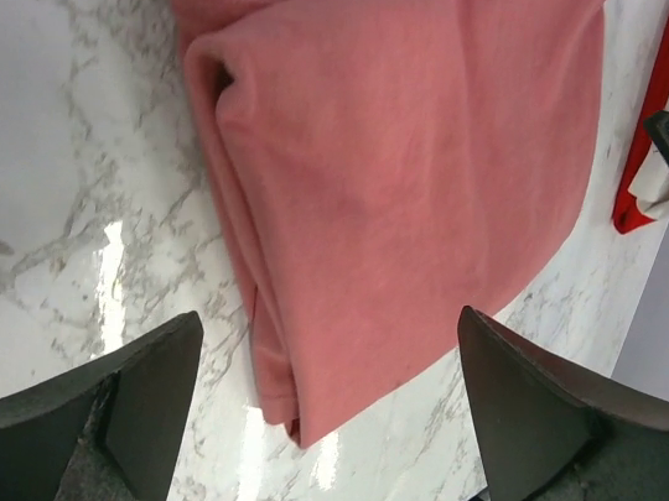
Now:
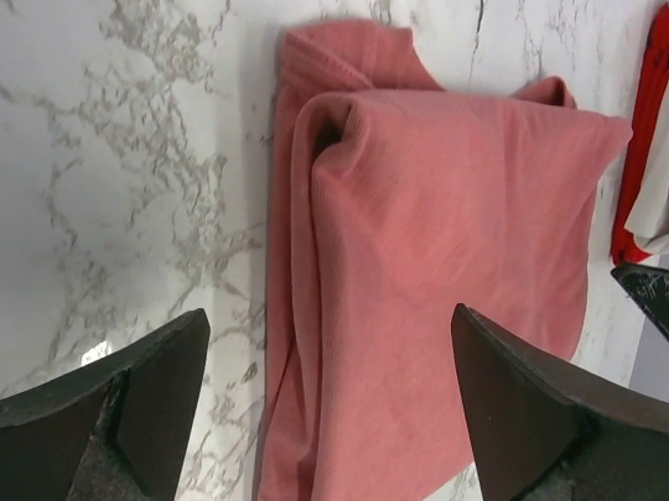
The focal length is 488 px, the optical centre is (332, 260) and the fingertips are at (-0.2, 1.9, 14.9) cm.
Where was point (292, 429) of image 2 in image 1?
[269, 340]
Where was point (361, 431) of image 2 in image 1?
[331, 336]
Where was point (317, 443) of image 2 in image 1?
[289, 354]
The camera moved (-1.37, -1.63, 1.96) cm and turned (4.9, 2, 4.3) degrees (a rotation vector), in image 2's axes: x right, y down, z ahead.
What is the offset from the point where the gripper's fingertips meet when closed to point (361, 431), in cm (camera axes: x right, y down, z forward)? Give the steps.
Match in image 1: (331, 336)
Lens distortion: small
With the camera's turn undone = (331, 336) rotated by (-4.9, -2, -4.3) degrees = (321, 380)
Shift in y = 380 − 431 = -51 px
Pixels from centre = 380 − 260 = 120 px
Depth = (focal length × move down − pixels from centre × move ahead) / shift = (488 × (-1.63) − 120 × 1.96) / (-51) = (-795.44 − 235.2) / (-51) = -1030.64 / (-51) = 20.2 cm
Right of the camera = (x − centre x) × depth / focal length = (361 − 332) × 20.2 / 488 = 1.2 cm
Down from the camera = (y − centre y) × depth / focal length = (431 − 260) × 20.2 / 488 = 7.1 cm
Offset = (right, down, depth) − fingertips = (1.2, 7.1, 20.2) − (-0.2, 1.9, 14.9) = (1.4, 5.2, 5.3) cm
Between the fingers? no
